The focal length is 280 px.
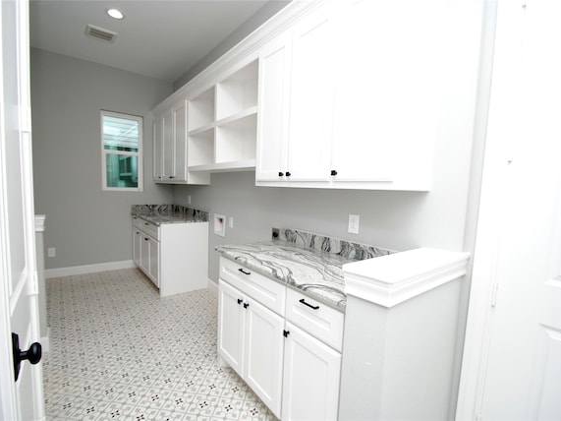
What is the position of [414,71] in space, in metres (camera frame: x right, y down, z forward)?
(0.60, -0.63, 1.29)

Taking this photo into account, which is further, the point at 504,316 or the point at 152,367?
the point at 152,367

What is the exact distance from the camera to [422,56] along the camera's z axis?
1269 millimetres

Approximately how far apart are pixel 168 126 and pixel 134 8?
140 cm

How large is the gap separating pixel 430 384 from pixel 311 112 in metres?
1.55

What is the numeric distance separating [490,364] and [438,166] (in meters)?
0.97

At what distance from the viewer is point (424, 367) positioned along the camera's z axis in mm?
1265

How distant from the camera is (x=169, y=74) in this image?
13.7ft

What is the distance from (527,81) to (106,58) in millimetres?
4463

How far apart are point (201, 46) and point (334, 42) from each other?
2427 millimetres

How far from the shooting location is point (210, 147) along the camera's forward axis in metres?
3.47

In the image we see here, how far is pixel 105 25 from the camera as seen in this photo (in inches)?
114

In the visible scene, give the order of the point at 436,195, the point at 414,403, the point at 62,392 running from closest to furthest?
the point at 414,403
the point at 436,195
the point at 62,392

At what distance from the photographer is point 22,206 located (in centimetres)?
86

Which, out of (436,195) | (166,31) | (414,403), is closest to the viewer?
(414,403)

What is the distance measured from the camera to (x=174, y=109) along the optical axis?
357 centimetres

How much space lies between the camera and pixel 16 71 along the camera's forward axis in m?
0.79

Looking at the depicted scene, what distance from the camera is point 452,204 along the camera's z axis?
1.41 meters

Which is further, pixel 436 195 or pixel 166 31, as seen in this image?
pixel 166 31

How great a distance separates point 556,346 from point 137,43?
14.3 feet

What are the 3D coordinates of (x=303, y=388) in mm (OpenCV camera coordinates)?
(109, 876, 1377)

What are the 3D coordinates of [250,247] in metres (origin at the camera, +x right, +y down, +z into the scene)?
(-0.23, 0.27, 2.06)

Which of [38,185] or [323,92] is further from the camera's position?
[38,185]
